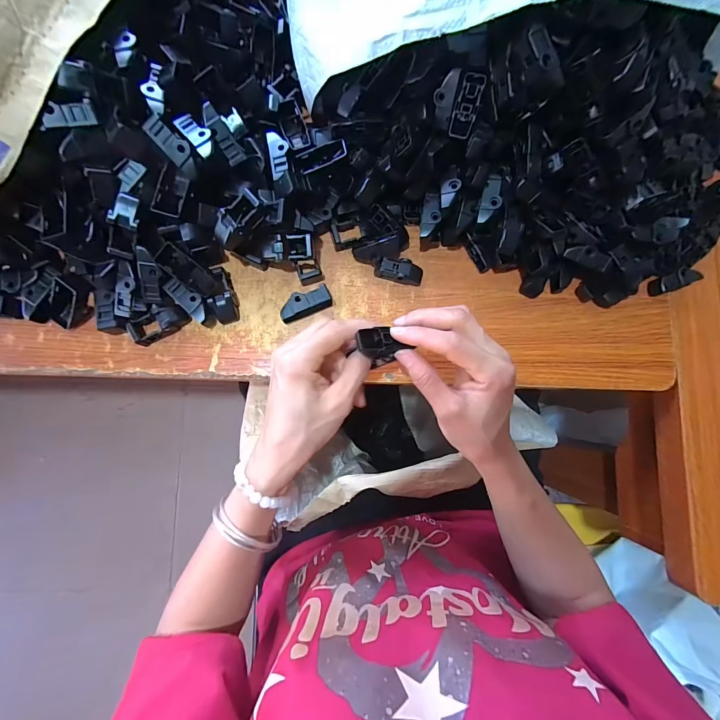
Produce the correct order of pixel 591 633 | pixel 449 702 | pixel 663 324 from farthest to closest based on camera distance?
pixel 663 324
pixel 591 633
pixel 449 702

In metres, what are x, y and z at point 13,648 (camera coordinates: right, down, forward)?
(-0.863, 0.718, 0.856)

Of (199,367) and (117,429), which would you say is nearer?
(199,367)

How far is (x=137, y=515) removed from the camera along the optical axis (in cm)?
100.5

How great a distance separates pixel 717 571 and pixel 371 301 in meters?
0.419

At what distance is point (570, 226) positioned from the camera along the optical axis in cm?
32.2

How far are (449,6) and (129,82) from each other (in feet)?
0.829

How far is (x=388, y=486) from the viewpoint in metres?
0.361

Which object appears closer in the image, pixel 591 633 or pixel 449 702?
pixel 449 702

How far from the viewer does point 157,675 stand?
23.9 centimetres

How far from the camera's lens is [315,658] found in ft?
0.704

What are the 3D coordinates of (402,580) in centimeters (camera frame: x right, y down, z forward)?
(3.7, 19.2, 30.0)

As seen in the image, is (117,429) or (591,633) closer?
(591,633)

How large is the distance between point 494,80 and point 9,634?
1450 mm

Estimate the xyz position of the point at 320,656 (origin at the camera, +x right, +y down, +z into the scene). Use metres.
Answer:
(-0.025, 0.185, 0.214)

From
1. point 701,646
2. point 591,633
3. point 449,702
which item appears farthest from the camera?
point 701,646

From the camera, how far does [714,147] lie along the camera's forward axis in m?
0.360

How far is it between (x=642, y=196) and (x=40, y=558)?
137.4 centimetres

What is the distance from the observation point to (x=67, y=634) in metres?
0.911

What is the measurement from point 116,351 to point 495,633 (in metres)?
0.380

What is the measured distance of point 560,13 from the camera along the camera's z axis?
9.43 inches

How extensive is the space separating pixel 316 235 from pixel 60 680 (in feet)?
4.347

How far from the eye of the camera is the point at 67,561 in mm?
914
